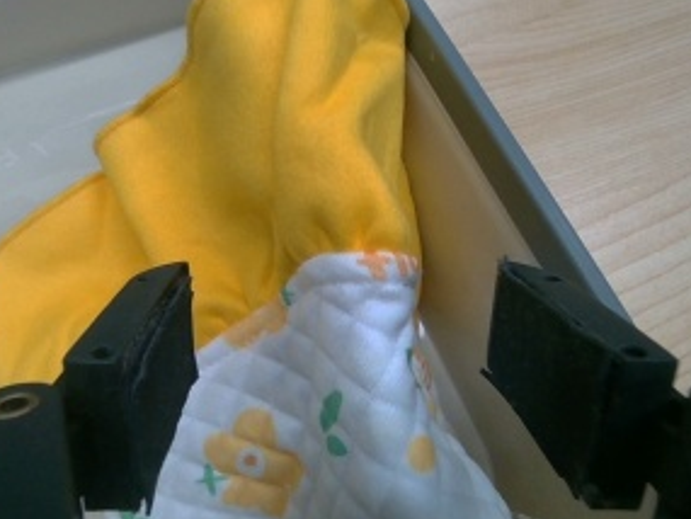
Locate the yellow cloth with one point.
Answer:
(260, 161)

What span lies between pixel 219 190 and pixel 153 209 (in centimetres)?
2.4

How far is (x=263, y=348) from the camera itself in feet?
0.45

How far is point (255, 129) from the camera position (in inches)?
4.83

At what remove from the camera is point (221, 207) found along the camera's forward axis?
5.71 inches

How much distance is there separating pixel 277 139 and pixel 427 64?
0.05m

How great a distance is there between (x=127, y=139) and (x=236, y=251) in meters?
0.05

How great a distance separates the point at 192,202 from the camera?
0.15 metres

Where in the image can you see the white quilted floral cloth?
[321, 425]

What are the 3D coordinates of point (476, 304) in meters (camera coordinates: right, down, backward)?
(0.038, 0.013, -0.159)

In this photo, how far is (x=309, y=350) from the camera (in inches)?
4.82

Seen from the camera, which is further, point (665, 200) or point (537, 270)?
point (665, 200)

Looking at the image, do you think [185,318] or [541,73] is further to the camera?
[541,73]

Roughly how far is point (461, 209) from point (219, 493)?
101 millimetres

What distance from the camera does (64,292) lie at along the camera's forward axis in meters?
0.16

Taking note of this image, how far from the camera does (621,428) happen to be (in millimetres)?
72

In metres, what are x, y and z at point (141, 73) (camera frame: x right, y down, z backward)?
(-0.093, -0.085, -0.232)

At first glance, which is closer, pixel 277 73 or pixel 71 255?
pixel 277 73

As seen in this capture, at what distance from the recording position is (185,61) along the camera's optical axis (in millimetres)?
146
